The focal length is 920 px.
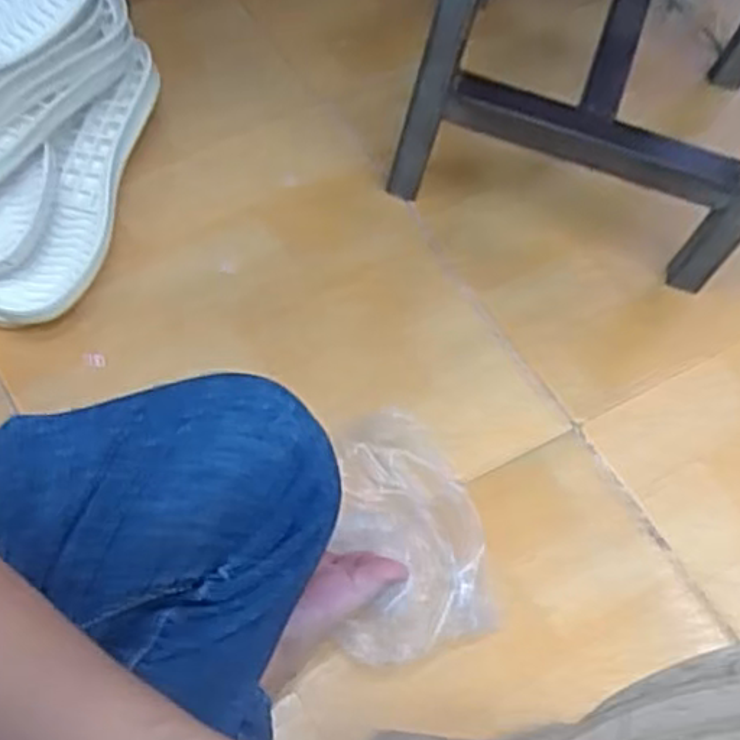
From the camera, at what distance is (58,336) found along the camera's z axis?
0.753 m

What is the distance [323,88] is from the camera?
0.958m

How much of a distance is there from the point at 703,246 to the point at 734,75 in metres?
0.261

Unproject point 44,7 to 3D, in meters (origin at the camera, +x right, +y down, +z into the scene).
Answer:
(-0.262, -0.282, 0.761)

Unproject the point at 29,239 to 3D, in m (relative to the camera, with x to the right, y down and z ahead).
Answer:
(-0.296, -0.111, 0.792)

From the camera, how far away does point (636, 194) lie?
0.913 meters

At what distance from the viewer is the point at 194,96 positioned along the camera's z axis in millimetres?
922

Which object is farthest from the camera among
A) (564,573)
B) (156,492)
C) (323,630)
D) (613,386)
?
(613,386)

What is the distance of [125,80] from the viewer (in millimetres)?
841

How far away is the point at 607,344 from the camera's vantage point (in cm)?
84.5

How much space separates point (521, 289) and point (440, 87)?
0.617 ft

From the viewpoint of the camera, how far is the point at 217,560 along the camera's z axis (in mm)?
471

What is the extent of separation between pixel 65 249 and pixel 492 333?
376mm

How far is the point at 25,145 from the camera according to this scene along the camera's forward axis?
0.782 meters

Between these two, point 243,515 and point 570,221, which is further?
point 570,221

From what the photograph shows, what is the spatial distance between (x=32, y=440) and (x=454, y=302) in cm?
45.9

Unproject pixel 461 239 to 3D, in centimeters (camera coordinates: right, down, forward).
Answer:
(7.7, -11.2, 88.7)

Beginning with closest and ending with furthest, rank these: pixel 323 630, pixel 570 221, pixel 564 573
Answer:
pixel 323 630
pixel 564 573
pixel 570 221

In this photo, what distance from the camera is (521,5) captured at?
1.015 meters

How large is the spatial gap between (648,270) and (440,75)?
0.845 ft

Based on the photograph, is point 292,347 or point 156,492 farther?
point 292,347

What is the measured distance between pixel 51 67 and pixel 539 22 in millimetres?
497

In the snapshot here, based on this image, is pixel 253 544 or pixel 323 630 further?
pixel 323 630
